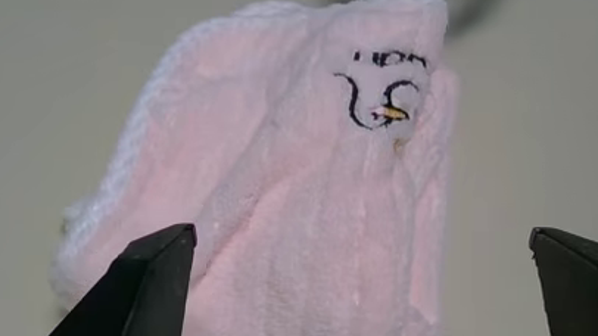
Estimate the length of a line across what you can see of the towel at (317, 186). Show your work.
Physical size ≈ 12.8 cm
Edges: (106, 171), (447, 196)
Size in pixels = √((447 - 106)² + (196 - 171)²) = 342 px
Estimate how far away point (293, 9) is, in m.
0.275
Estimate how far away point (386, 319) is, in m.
0.171
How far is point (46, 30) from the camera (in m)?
0.347
